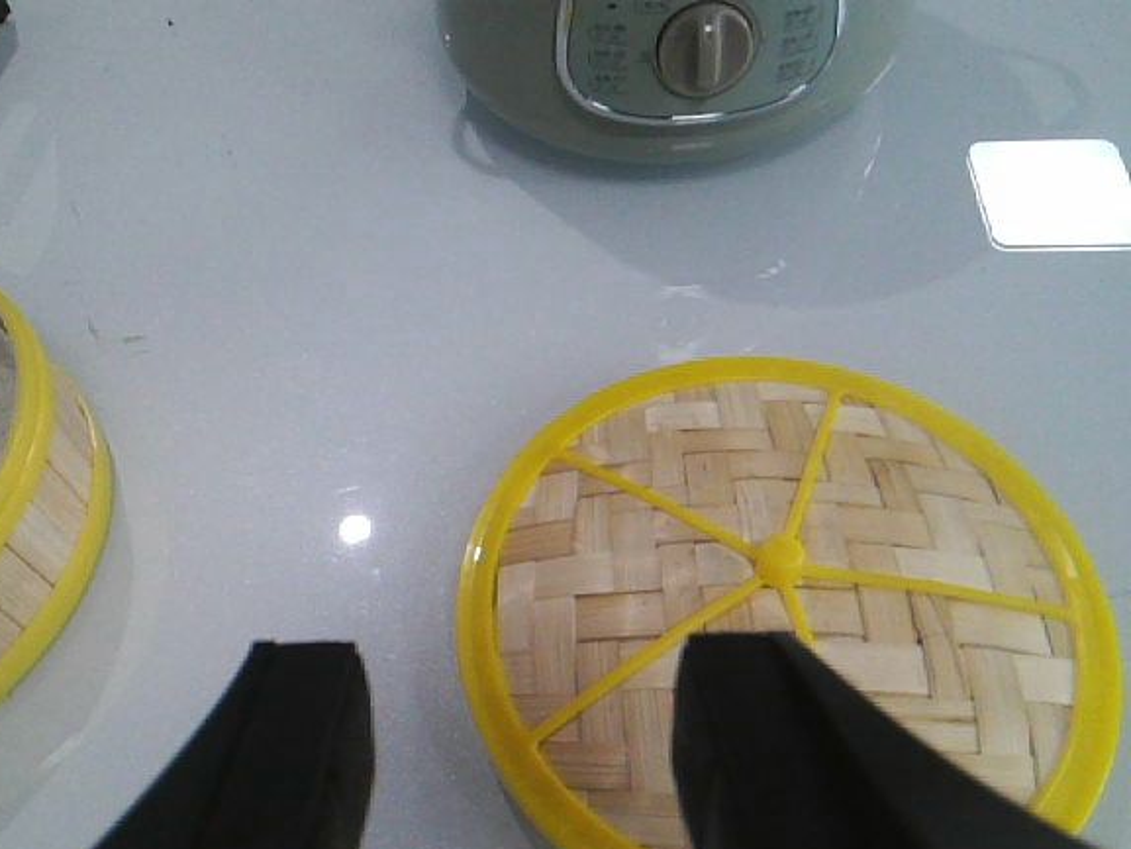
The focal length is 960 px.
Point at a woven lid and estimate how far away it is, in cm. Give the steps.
Location: (714, 495)
Edge pixels: (474, 707), (1077, 540)
Size in the image = √((1077 − 474)² + (707 − 540)²) = 626 px
True size ≈ 22.2 cm
Depth = focal length × true size ÷ size in the image = 960 × 22.2 ÷ 626 = 34.0 cm
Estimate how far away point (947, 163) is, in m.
0.493
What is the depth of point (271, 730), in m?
0.092
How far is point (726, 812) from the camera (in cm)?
8.8
